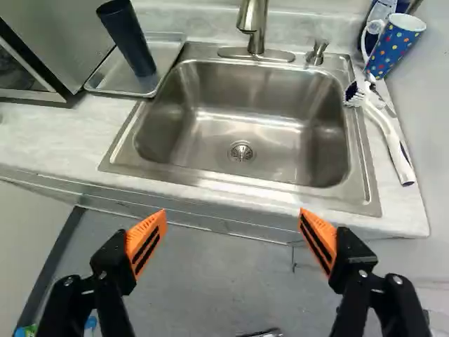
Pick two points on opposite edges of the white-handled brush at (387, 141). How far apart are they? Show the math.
Actual span ≈ 27.7 cm
Edge pixels: (348, 86), (415, 180)
Span in the image = √((415 - 348)² + (180 - 86)²) = 115 px
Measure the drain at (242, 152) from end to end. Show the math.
Actual span ≈ 9.9 cm
Edge pixels: (228, 152), (253, 152)
Span in the image = 253 - 228 = 25 px
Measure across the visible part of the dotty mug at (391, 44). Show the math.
Actual span ≈ 8.0 cm
Edge pixels: (380, 36), (405, 54)
Span in the image = √((405 - 380)² + (54 - 36)²) = 31 px
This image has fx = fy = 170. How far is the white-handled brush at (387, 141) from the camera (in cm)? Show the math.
Distance from the camera = focal length × actual span / span in the image = 170 × 27.7 / 115 = 40.9 cm
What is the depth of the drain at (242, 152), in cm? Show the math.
Distance from the camera = focal length × actual span / span in the image = 170 × 9.9 / 25 = 67.3 cm
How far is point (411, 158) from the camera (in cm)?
37.8
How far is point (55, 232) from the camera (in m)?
1.069
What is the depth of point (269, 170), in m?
0.625
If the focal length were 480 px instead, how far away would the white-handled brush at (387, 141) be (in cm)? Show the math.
Distance from the camera = focal length × actual span / span in the image = 480 × 27.7 / 115 = 115.6 cm
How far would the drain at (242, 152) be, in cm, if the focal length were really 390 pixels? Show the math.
Distance from the camera = focal length × actual span / span in the image = 390 × 9.9 / 25 = 154.4 cm
